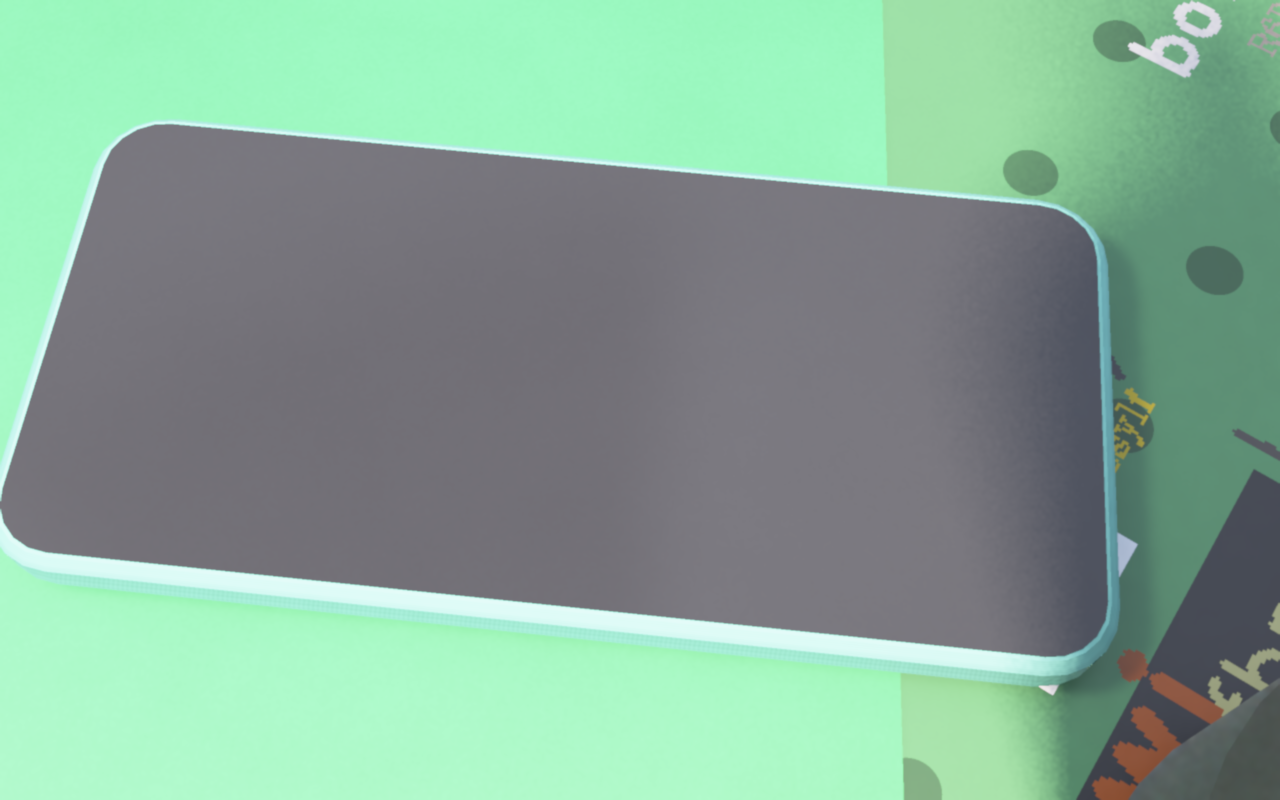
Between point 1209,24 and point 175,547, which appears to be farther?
point 1209,24

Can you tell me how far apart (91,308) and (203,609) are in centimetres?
4.5

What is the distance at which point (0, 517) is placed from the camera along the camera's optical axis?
0.639 ft

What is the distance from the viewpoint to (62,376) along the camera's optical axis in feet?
0.667

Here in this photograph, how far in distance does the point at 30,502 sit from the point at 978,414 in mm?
126

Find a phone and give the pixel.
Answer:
(578, 402)

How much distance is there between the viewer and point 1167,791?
16.8 cm

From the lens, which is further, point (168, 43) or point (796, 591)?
point (168, 43)

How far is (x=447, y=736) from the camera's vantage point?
191 mm

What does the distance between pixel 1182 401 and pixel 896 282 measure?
0.044 meters

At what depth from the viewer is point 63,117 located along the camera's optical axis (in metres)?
0.232

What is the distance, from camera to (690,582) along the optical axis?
0.192 m

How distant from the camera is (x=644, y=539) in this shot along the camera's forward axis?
0.194 meters

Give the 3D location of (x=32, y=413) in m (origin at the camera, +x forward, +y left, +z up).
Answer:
(0.201, 0.081, -0.002)

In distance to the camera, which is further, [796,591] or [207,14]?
[207,14]

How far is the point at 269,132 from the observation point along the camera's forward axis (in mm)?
221

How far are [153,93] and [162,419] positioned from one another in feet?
0.202

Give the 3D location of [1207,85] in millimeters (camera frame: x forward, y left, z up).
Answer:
(237, -90, 50)
